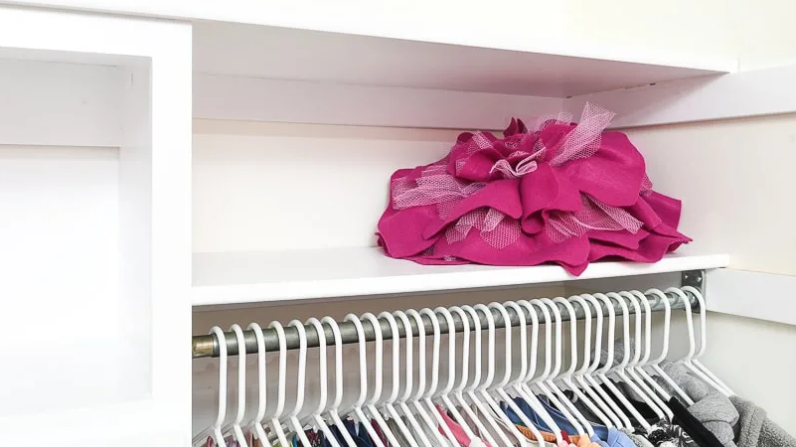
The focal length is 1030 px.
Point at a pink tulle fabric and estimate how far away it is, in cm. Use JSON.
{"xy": [533, 200], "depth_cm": 136.2}
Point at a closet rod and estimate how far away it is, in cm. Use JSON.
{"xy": [351, 331], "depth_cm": 130.3}
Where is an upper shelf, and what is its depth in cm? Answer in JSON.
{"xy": [435, 61], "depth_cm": 135.2}
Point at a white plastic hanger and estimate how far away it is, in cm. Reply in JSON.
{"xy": [238, 423], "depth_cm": 125.8}
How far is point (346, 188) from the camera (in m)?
1.614
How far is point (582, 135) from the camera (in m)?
1.414
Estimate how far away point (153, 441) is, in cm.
109.3
